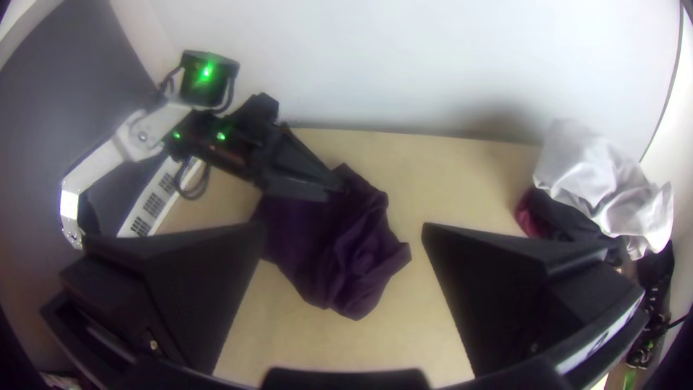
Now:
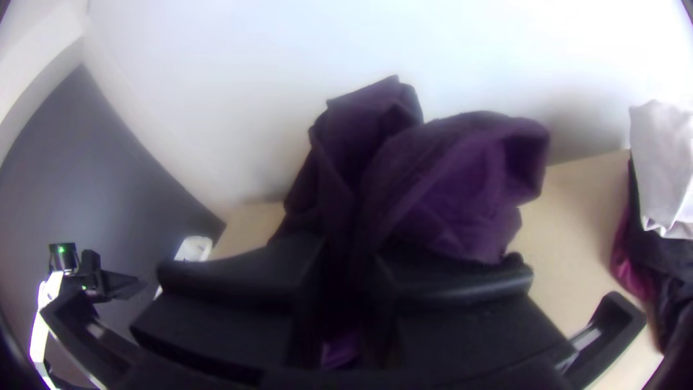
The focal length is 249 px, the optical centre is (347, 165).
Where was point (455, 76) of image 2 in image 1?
[434, 62]
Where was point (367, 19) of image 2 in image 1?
[384, 8]
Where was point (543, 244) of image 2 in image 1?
[468, 185]
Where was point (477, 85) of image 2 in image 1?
[449, 73]
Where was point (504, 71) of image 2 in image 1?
[470, 69]
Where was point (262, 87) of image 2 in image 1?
[286, 32]
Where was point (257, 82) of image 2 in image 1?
[283, 28]
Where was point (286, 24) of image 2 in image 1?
out of view
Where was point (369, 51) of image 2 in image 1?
[379, 30]
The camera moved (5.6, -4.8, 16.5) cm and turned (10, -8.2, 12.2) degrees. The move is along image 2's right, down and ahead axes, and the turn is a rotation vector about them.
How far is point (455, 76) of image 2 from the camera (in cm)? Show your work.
Same point in image 1: (434, 62)
Lens distortion: too large to triangulate
Estimated depth ≈ 38.4 cm
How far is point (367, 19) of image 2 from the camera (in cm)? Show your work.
Same point in image 1: (384, 8)
Lens distortion: too large to triangulate
Estimated depth ≈ 36.1 cm
